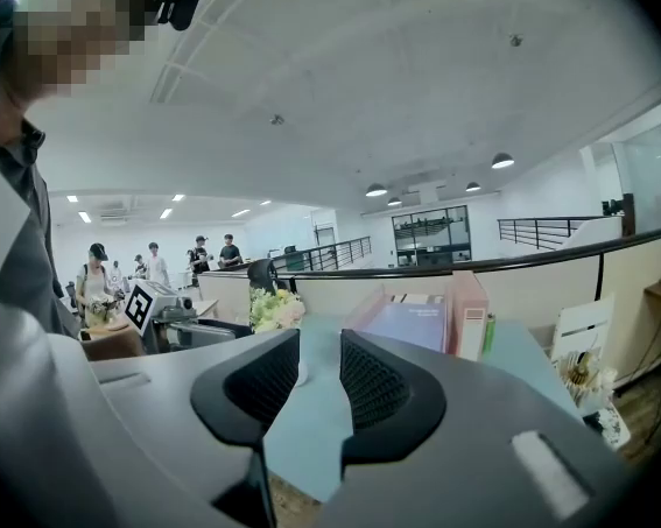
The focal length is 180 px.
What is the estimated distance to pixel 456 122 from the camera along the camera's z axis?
107.82 inches

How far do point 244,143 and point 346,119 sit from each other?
6.368 feet

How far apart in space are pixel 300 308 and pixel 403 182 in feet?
21.183

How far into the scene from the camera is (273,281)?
3.537ft

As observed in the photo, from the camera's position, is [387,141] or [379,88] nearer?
[379,88]

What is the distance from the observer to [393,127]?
303.3cm

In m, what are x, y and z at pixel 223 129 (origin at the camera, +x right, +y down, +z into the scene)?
(-1.635, -2.031, 1.960)

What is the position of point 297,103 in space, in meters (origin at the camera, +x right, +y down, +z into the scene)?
(-0.486, -2.528, 2.090)

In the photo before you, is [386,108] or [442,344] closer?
[442,344]

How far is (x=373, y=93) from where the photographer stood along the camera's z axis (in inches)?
84.42

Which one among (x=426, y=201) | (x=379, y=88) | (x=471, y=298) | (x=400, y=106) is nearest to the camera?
(x=471, y=298)

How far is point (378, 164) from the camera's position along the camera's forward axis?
4.494m

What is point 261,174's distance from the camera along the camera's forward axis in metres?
2.776

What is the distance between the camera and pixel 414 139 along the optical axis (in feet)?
11.352

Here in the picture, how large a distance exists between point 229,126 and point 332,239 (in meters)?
4.209

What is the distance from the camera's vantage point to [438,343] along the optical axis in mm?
327

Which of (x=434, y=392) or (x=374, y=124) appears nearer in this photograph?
(x=434, y=392)

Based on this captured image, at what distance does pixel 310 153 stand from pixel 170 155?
2.755m

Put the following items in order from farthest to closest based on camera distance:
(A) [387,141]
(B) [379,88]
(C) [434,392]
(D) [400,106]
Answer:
(A) [387,141]
(D) [400,106]
(B) [379,88]
(C) [434,392]

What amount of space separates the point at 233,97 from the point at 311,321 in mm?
3018

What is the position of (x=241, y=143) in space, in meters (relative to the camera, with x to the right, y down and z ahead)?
(-1.442, -1.949, 2.281)

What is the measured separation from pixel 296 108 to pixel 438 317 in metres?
3.302

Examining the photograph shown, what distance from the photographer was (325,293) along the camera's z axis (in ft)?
3.586
